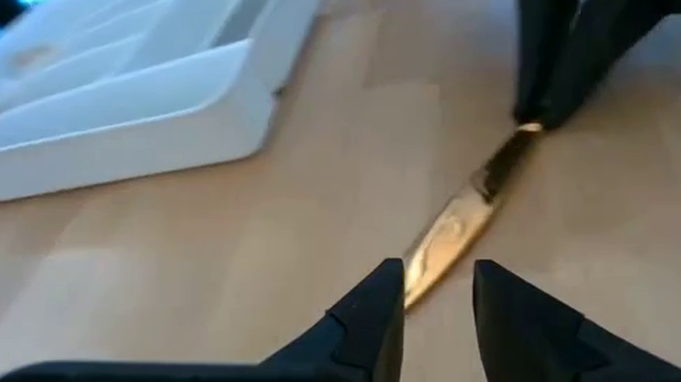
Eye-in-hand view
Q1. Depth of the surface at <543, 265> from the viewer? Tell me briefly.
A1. Depth: 15.4 centimeters.

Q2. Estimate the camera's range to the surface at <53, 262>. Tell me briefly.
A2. About 27.7 centimeters.

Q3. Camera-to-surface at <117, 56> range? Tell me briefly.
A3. 35.8 centimeters, roughly.

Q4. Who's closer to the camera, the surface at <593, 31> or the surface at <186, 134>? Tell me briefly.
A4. The surface at <593, 31> is closest.

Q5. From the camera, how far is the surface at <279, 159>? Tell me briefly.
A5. Roughly 25.8 centimeters.

